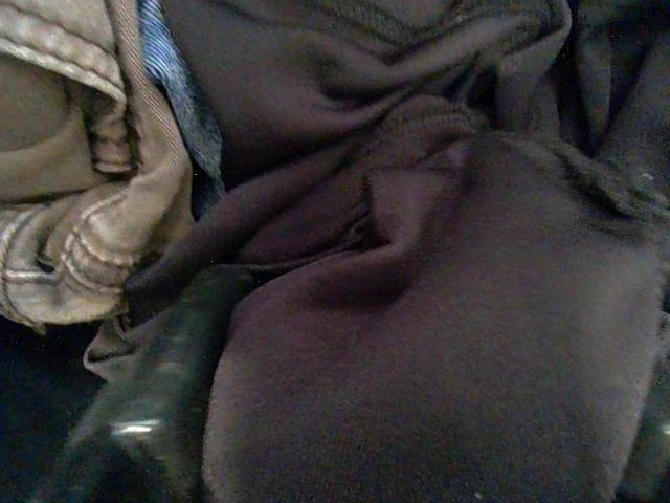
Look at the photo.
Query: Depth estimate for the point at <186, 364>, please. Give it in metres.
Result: about 0.061 m
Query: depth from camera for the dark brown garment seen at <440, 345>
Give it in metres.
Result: about 0.057 m
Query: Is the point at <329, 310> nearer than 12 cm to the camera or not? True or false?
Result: true
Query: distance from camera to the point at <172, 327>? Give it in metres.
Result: about 0.068 m
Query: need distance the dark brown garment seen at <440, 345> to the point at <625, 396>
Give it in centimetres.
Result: about 2.5 cm
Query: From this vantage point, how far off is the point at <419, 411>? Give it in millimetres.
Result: about 55 mm
